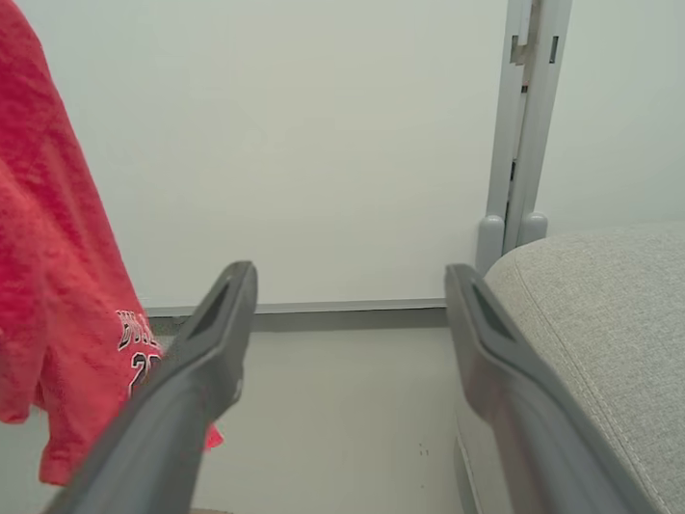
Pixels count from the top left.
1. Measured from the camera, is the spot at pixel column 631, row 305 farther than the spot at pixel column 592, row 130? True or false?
false
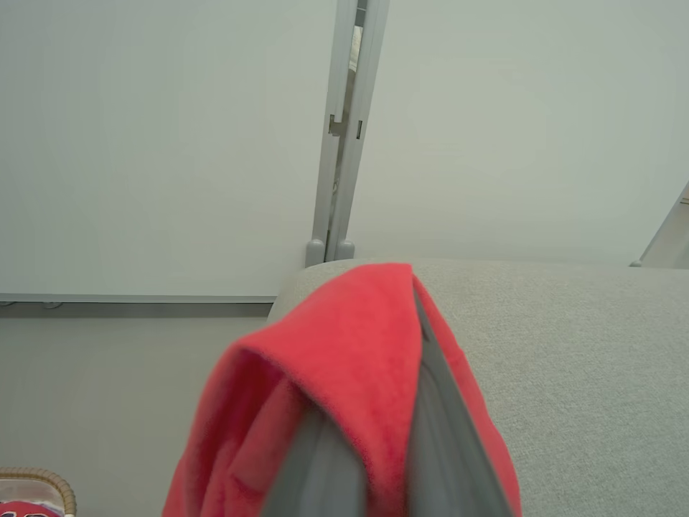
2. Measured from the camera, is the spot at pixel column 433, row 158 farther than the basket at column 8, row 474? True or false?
true
